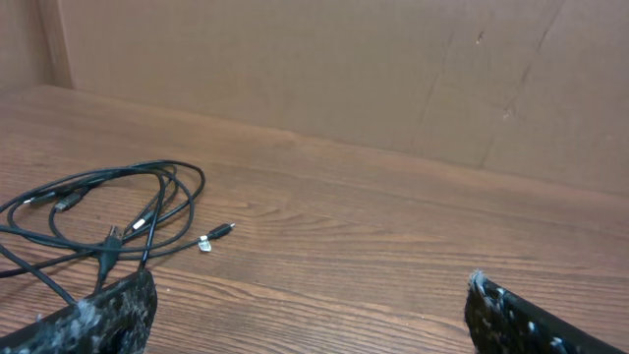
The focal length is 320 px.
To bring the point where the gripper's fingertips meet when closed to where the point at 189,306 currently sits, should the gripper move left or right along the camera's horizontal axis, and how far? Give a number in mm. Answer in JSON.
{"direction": "left", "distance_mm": 105}

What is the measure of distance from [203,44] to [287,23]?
0.15m

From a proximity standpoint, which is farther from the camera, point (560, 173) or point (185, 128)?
point (560, 173)

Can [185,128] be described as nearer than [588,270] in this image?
No

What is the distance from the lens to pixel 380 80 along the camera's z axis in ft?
1.84

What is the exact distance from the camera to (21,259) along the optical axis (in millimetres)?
278

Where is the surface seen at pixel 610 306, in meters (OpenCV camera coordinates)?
(0.329, 0.143, 0.353)

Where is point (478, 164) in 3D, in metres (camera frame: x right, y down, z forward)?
(0.320, -0.026, 0.625)

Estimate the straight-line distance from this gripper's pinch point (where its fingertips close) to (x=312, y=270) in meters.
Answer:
0.24

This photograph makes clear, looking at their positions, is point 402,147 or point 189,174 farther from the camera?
point 402,147

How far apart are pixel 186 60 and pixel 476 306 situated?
60.4 centimetres

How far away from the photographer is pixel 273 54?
1.808 ft

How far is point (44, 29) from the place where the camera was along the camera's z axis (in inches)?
22.19

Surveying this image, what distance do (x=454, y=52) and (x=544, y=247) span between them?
1.083ft

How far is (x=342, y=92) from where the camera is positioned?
1.887ft

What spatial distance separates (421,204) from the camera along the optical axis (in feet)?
1.55

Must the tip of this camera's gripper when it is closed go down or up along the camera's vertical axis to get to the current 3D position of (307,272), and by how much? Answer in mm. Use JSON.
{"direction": "down", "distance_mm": 61}

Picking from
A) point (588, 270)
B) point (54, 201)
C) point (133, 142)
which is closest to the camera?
point (54, 201)

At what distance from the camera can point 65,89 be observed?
2.001 ft

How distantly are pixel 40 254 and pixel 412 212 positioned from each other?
416 millimetres

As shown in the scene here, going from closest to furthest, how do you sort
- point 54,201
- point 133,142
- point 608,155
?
point 54,201 → point 133,142 → point 608,155

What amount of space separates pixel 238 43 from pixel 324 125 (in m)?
0.21

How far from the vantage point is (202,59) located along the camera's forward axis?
0.56 meters

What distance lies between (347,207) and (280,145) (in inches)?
7.58

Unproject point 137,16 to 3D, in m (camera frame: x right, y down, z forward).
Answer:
(-0.304, -0.275, 0.538)

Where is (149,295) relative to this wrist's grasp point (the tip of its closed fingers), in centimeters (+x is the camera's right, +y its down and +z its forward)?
(-4.7, 0.0, -0.3)

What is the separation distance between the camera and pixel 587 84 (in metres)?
0.54
